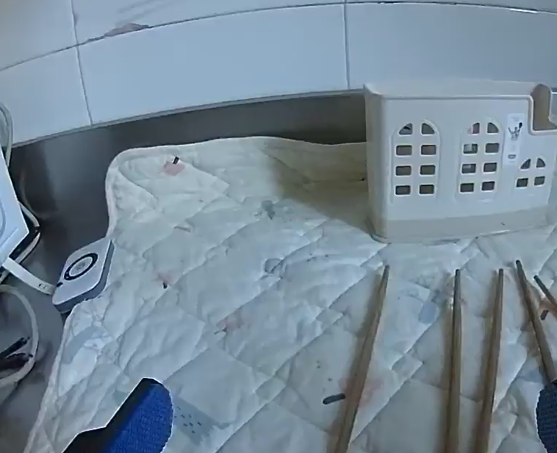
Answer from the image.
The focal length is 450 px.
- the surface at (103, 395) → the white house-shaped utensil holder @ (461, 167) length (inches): 14
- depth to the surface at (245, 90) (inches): 21
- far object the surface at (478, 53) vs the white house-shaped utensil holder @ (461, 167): surface at (478, 53)
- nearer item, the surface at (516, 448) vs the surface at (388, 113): surface at (516, 448)
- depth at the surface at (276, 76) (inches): 21
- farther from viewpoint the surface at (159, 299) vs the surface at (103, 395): surface at (159, 299)
